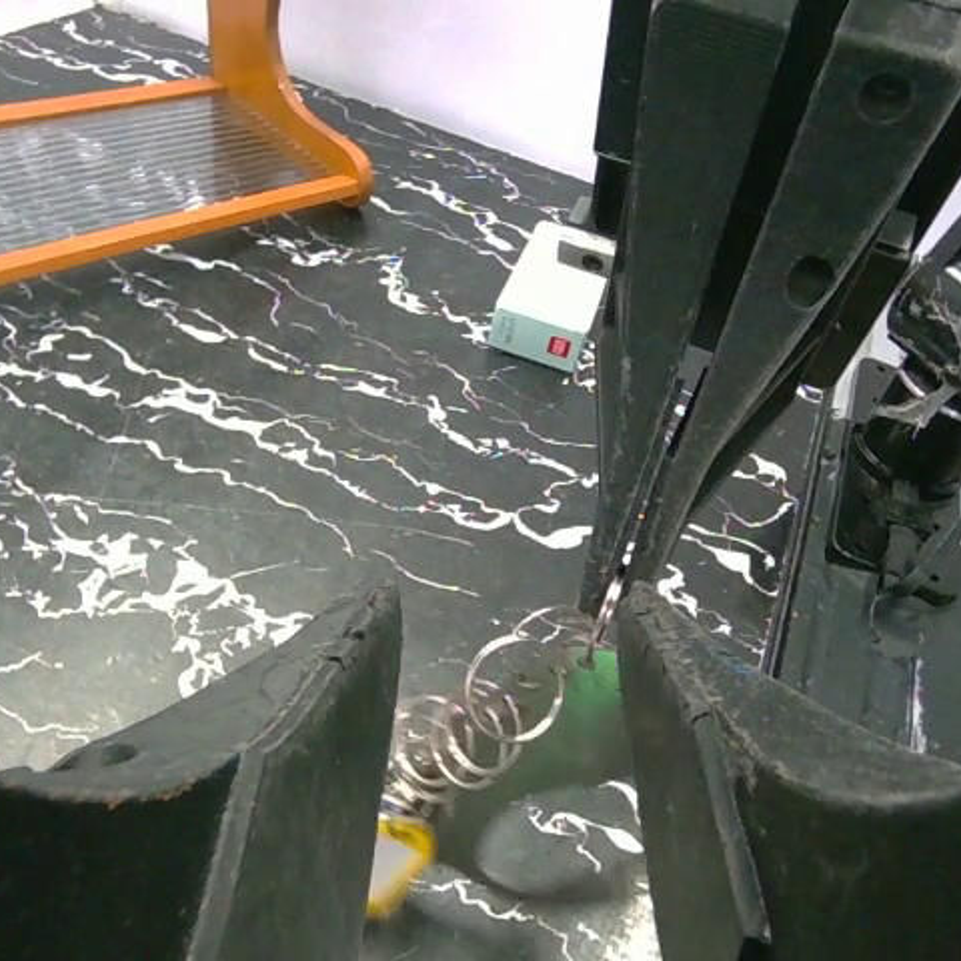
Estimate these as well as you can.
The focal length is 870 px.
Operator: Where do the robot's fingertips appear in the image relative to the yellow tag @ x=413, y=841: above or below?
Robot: The robot's fingertips appear above the yellow tag @ x=413, y=841 in the image.
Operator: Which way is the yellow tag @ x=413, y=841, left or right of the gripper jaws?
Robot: Left, that's it.
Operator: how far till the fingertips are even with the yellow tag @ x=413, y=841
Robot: 0.015 meters from the fingertips.
